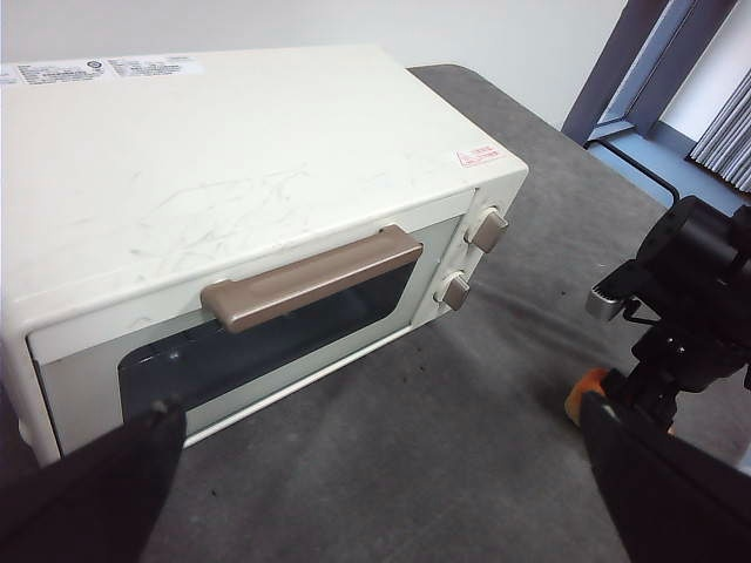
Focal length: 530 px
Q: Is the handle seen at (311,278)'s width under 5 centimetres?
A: Yes
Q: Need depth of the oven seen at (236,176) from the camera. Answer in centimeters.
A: 31
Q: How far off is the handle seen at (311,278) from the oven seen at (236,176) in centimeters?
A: 8
